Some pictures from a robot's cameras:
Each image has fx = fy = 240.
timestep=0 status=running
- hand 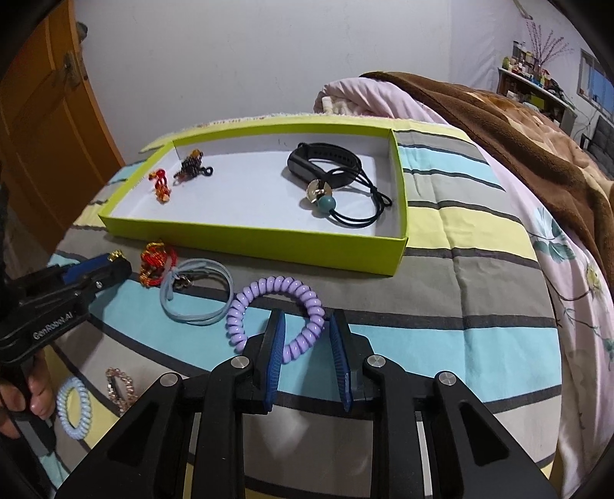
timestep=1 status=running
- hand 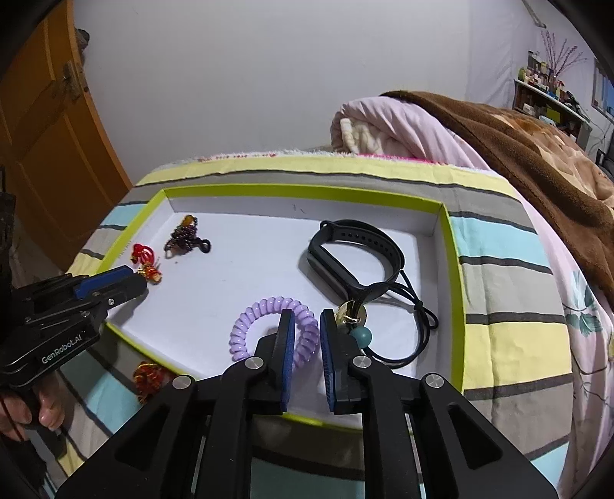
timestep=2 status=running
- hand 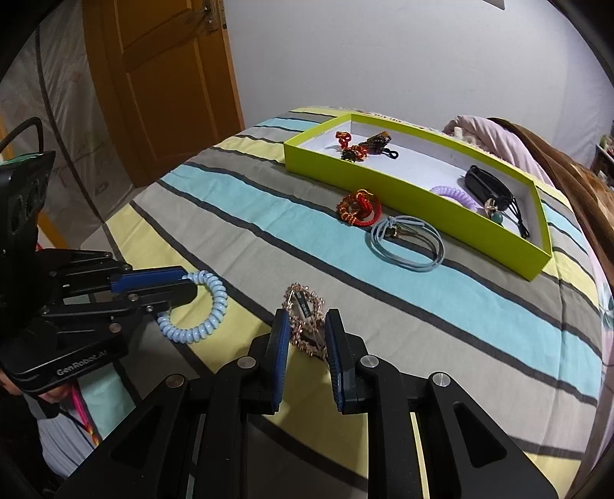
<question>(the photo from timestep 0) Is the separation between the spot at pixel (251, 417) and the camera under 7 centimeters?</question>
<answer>No.</answer>
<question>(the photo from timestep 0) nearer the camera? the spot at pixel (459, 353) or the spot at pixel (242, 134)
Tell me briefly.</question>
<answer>I'd say the spot at pixel (459, 353).</answer>
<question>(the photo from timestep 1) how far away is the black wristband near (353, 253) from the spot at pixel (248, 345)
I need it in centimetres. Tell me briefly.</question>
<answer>Somewhere around 9.6 centimeters.</answer>
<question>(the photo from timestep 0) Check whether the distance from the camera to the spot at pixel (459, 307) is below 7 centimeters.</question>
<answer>No.</answer>
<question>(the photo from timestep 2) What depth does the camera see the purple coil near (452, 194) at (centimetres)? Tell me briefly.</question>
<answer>Depth: 19.6 centimeters.</answer>
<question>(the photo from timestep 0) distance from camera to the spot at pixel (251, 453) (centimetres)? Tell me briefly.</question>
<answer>It's 8.4 centimeters away.</answer>
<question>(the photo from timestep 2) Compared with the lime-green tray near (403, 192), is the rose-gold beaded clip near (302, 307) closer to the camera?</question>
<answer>Yes.</answer>
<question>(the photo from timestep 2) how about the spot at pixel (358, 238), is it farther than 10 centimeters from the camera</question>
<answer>Yes.</answer>
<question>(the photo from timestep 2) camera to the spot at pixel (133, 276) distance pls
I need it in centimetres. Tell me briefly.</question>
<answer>12.7 centimeters or so.</answer>
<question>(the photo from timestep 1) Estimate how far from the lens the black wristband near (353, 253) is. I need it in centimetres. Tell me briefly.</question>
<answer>It's 16.9 centimeters away.</answer>
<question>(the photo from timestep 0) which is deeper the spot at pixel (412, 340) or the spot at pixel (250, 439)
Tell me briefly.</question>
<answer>The spot at pixel (412, 340) is more distant.</answer>
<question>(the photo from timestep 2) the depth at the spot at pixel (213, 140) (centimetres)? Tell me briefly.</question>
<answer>The depth is 98.3 centimeters.</answer>
